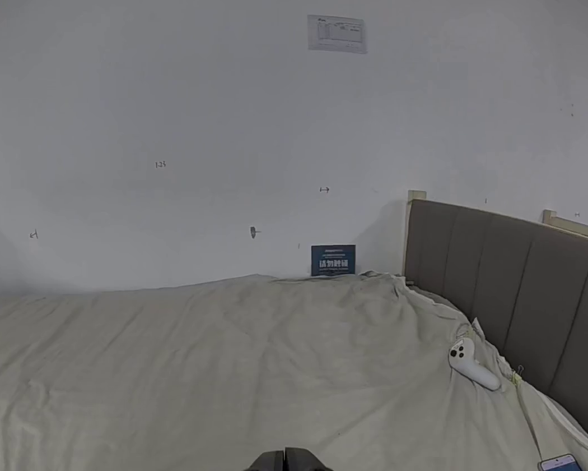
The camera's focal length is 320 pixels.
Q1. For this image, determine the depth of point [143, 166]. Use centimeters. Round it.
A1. I'd say 111 centimeters.

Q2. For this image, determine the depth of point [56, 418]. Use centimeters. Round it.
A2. I'd say 39 centimeters.

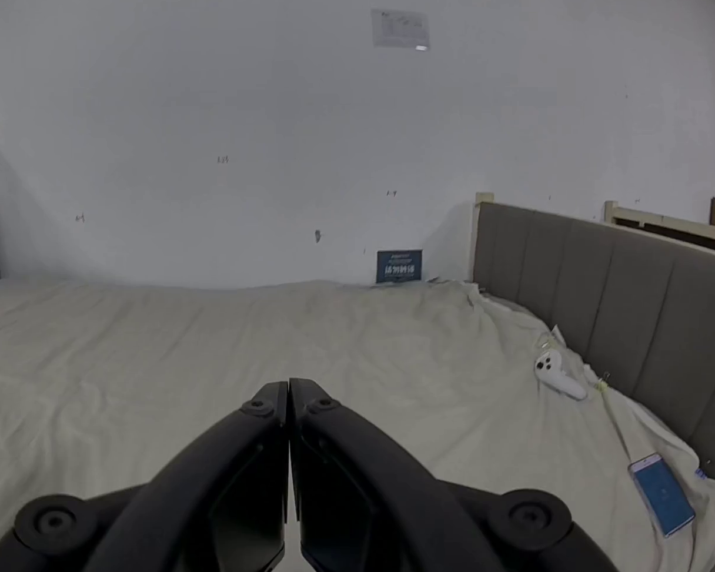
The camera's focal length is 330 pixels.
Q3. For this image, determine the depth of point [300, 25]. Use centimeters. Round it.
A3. I'd say 93 centimeters.

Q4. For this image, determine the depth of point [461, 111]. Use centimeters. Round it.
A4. I'd say 113 centimeters.

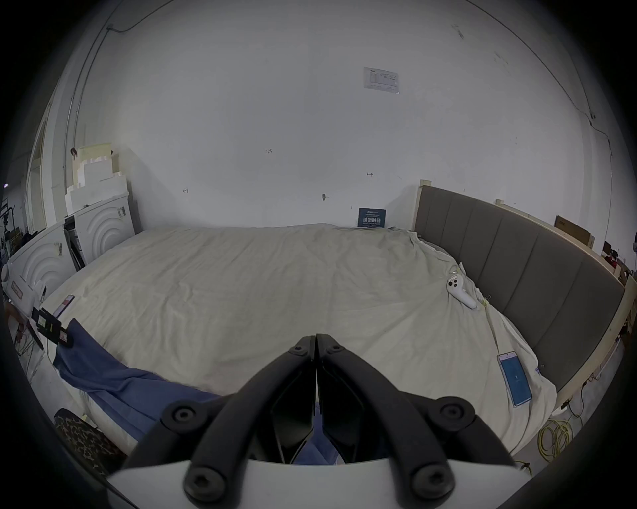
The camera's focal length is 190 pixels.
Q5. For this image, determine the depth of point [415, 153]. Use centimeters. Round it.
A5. I'd say 97 centimeters.

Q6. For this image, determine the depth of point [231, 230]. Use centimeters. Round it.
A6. I'd say 105 centimeters.

